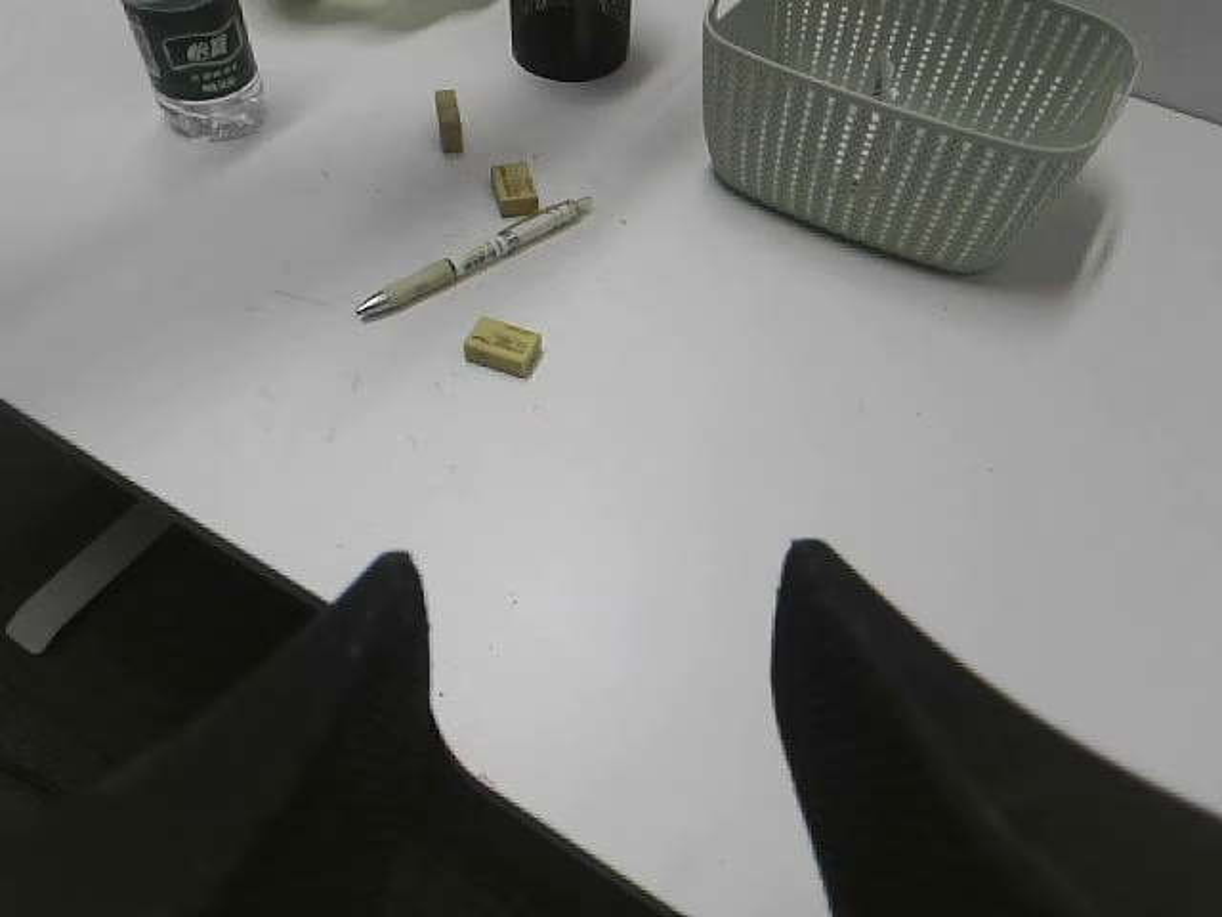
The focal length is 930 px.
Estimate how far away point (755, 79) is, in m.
0.466
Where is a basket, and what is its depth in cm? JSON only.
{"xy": [913, 128], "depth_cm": 43.9}
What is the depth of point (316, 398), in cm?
43.1
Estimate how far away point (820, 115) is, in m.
0.459
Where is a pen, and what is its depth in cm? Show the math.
Position in the image: (443, 272)
Endpoints: (357, 314), (590, 202)
Size in pixels = √((590 − 357)² + (314 − 202)²) = 259 px
Actual size ≈ 14.3 cm
Depth = focal length × actual size / size in pixels = 930 × 14.3 / 259 = 51.3 cm
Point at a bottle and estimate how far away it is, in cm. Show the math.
Position in the image: (193, 42)
Endpoints: (151, 77), (250, 49)
Size in pixels = √((250 − 151)² + (77 − 49)²) = 103 px
Actual size ≈ 5.5 cm
Depth = focal length × actual size / size in pixels = 930 × 5.5 / 103 = 49.7 cm
